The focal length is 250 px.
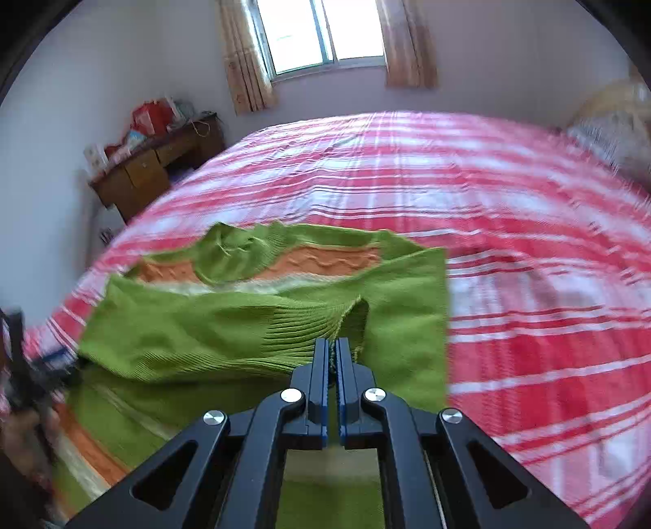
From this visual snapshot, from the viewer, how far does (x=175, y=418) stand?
0.452 feet

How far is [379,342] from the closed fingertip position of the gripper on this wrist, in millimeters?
41

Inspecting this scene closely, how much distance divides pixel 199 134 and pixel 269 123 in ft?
1.945

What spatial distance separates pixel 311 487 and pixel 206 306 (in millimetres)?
159

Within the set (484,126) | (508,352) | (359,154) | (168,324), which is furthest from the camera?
(484,126)

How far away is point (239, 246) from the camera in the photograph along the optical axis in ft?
0.914

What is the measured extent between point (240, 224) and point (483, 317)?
1.039 ft

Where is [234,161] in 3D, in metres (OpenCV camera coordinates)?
(-0.279, -0.352, 0.652)

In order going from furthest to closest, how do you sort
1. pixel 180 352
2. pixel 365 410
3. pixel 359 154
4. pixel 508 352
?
1. pixel 359 154
2. pixel 180 352
3. pixel 508 352
4. pixel 365 410

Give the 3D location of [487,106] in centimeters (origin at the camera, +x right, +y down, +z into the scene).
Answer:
(115.7, -124.3, 118.4)

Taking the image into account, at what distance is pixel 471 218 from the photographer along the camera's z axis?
0.813 ft

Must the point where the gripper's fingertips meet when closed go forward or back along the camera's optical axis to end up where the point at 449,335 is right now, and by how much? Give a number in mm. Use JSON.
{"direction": "forward", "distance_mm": 33}

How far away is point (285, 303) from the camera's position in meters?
0.172

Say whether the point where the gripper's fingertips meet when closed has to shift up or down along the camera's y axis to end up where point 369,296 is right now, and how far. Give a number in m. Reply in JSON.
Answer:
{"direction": "up", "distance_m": 0.024}

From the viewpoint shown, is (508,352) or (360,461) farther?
(508,352)

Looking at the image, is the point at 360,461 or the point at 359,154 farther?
the point at 359,154

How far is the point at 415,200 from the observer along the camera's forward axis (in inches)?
11.64

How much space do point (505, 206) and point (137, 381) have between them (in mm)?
444

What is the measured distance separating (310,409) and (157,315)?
0.218 meters

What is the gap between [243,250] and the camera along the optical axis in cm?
26.9

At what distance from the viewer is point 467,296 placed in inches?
7.13

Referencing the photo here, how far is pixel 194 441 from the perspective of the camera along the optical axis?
52mm

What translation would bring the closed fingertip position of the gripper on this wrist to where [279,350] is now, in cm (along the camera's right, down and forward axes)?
(-3.1, 0.8, 1.8)

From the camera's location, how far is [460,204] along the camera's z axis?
10.74 inches

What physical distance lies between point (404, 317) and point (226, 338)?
127mm

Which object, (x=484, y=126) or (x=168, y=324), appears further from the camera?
(x=484, y=126)

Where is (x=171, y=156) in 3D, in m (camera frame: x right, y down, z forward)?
(-1.133, -0.887, 1.385)
